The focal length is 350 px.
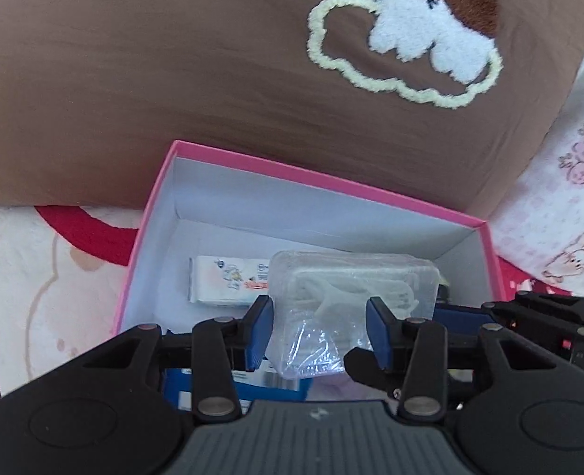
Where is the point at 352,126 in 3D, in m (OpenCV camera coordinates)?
(0.045, -0.083, 0.251)

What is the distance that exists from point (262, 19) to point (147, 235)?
164 mm

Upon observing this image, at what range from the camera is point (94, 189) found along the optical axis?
271 mm

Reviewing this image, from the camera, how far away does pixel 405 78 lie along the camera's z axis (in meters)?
0.229

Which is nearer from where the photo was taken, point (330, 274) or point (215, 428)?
point (215, 428)

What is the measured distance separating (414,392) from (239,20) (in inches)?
9.37

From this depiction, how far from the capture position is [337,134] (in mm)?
254

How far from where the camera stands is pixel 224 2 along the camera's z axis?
19.9 cm

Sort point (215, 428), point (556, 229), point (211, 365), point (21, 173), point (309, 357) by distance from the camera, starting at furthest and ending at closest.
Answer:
point (556, 229)
point (21, 173)
point (309, 357)
point (211, 365)
point (215, 428)

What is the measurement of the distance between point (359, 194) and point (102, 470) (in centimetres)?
25.7

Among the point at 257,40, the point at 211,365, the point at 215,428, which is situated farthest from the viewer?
the point at 257,40

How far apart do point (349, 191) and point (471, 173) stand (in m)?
0.116

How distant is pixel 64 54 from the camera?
197mm

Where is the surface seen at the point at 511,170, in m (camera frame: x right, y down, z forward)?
(0.215, -0.065, 0.290)

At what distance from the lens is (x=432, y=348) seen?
0.274 feet

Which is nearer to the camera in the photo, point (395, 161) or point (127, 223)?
point (395, 161)

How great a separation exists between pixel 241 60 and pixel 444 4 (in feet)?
0.511

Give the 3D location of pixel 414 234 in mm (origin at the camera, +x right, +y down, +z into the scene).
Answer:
(116, -3, 318)

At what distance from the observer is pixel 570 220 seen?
0.346 m

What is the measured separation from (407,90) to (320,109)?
67mm

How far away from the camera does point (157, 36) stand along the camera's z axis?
0.672 feet

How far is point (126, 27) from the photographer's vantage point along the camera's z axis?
19.8 centimetres

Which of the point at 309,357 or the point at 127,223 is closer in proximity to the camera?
the point at 309,357
